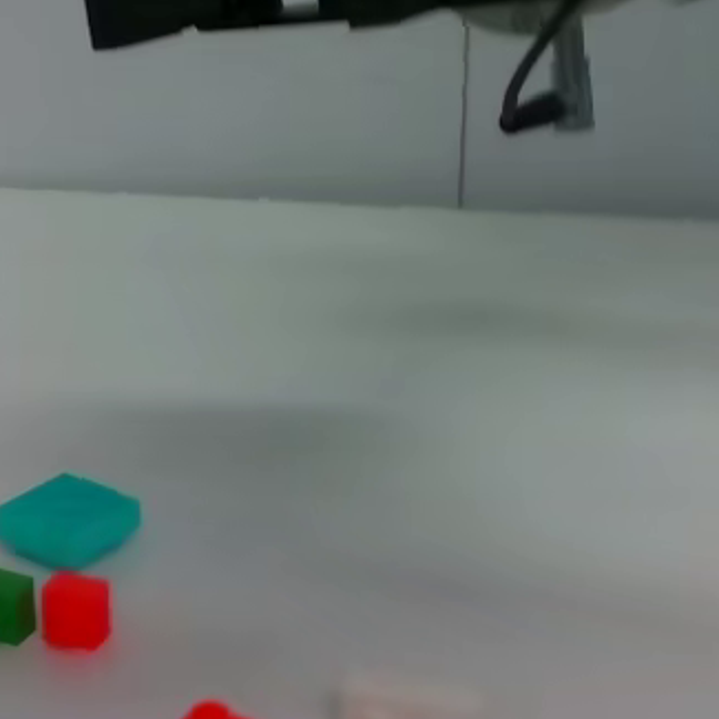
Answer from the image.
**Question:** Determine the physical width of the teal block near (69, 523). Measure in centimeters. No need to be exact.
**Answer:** Edge to edge, the teal block near (69, 523) spans 4cm.

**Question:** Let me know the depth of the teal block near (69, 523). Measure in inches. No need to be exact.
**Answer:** In this image, the depth of the teal block near (69, 523) is roughly 15in.

